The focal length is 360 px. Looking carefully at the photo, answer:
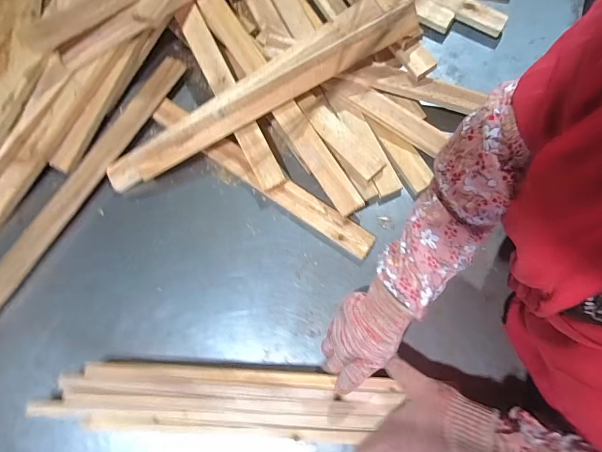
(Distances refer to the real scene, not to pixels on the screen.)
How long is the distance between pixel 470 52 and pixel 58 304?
79.7 centimetres

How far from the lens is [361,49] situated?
1.772ft

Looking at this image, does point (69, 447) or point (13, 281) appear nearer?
point (69, 447)

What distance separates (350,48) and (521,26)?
1.198 ft

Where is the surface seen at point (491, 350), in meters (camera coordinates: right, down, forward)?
(0.273, 0.178, 0.499)

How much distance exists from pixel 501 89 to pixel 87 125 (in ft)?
2.048

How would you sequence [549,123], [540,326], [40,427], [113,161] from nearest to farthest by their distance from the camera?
[549,123] < [540,326] < [40,427] < [113,161]

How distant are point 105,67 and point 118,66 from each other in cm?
2.0

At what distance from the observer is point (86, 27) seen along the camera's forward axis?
0.598 metres

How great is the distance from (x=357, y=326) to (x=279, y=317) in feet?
0.508

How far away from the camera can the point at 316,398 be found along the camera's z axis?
0.461m

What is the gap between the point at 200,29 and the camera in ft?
2.062

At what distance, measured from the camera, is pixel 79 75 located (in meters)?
0.620

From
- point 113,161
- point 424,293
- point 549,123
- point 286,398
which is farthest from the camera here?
point 113,161

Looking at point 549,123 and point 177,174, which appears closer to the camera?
point 549,123

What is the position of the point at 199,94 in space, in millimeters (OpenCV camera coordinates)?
(-183, -240, 686)

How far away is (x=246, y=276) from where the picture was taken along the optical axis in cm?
56.1

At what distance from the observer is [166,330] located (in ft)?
1.777

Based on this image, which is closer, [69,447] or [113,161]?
[69,447]

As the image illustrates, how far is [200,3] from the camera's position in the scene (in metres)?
0.623

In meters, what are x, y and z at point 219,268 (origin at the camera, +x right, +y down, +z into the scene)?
(-0.122, 0.065, 0.567)

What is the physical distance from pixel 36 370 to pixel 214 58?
0.532 metres

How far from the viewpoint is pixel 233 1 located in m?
0.711
